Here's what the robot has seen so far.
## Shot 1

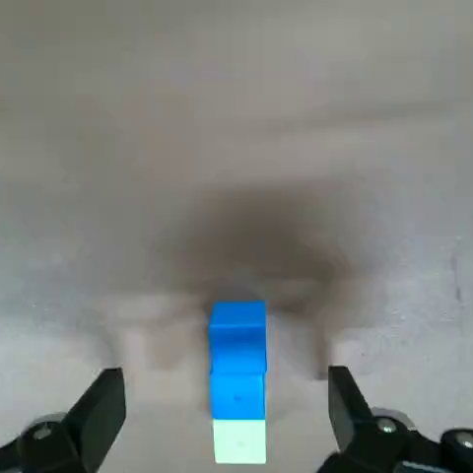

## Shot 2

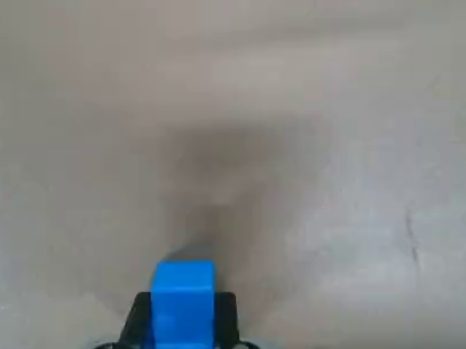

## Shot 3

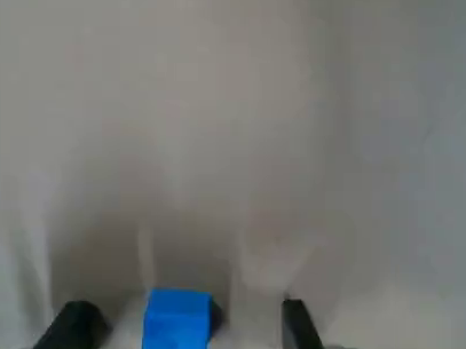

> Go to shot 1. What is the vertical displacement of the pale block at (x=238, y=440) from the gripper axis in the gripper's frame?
0.6 inches down
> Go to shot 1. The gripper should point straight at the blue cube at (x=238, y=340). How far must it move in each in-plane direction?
0.2 inches right / 0.9 inches up
